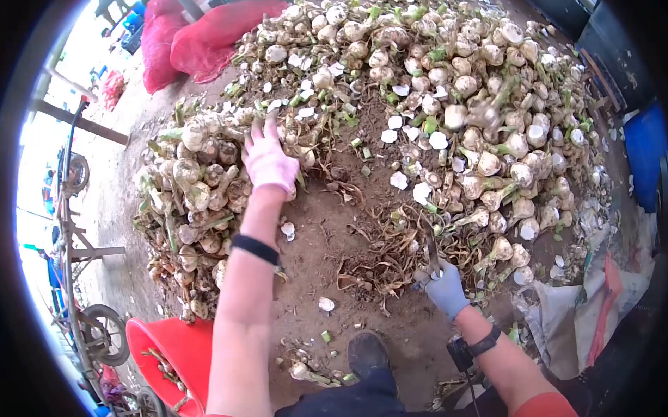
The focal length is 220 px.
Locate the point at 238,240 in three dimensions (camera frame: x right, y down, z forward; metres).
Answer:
(-0.132, 0.044, 0.274)

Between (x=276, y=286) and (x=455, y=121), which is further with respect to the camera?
(x=276, y=286)

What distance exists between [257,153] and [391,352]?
515 millimetres

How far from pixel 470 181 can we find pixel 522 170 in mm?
119

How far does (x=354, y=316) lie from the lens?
45.0 cm

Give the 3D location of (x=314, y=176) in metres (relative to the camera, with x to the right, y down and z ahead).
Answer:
(-0.045, -0.075, 0.502)

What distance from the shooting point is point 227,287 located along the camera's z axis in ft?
0.770

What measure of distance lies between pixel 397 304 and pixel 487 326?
21.3 cm

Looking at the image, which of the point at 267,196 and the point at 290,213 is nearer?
the point at 267,196

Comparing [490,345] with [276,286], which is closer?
[490,345]

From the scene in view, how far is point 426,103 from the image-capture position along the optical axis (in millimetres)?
432

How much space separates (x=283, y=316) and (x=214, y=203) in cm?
31.3

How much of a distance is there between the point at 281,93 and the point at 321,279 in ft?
1.694

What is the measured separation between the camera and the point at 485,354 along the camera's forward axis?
0.226m

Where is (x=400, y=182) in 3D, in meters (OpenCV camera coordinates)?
(0.144, -0.057, 0.455)

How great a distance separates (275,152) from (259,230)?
0.124 m

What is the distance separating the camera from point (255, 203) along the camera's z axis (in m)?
0.299

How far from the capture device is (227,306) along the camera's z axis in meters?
0.221

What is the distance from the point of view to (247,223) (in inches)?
11.36

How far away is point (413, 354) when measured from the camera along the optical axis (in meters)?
0.409

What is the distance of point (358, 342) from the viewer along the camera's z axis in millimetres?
409
